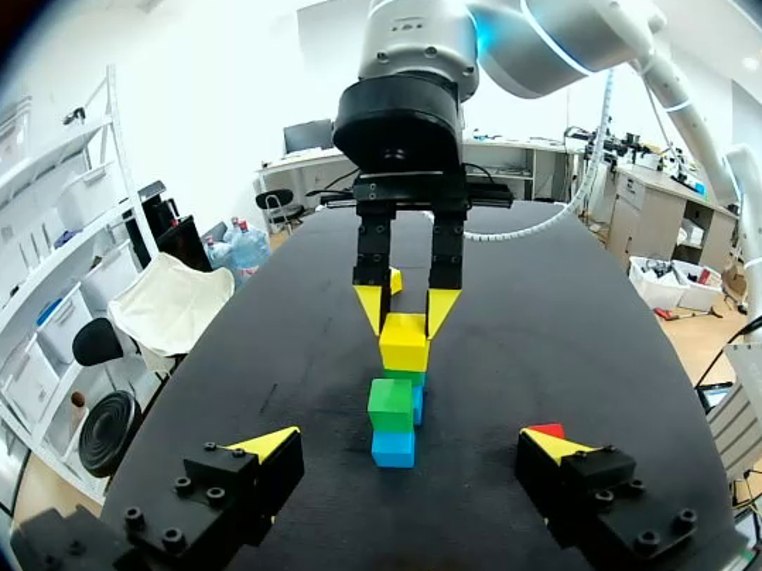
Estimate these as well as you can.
Suppose a haze effect is added that grows stronger toward the top of the picture; which of the blue cube seen at (392, 445) or the yellow cube seen at (402, 342) looks hazier?
the yellow cube
Scanning the photo from top to bottom, do you reach the yellow cube seen at (402, 342) before the blue cube seen at (392, 445)?
yes
